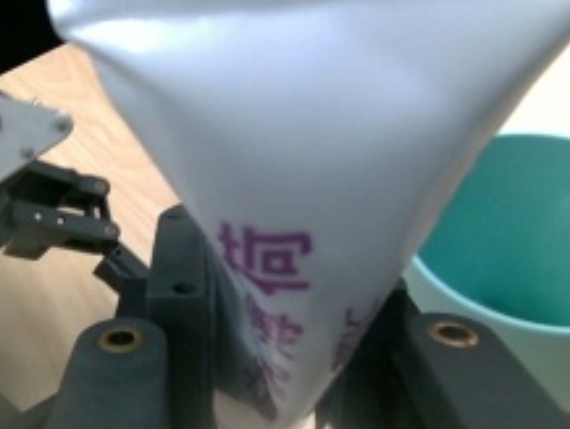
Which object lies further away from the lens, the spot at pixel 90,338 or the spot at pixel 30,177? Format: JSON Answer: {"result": "spot at pixel 30,177"}
